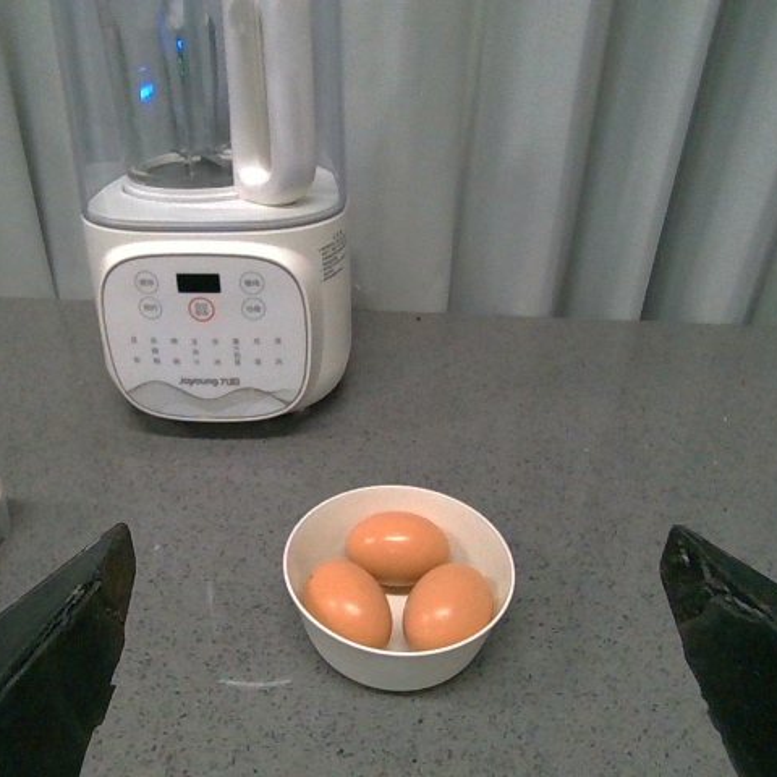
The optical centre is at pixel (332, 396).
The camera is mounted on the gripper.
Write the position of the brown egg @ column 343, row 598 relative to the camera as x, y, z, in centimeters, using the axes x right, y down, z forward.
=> (0.5, 10.0, 32.0)
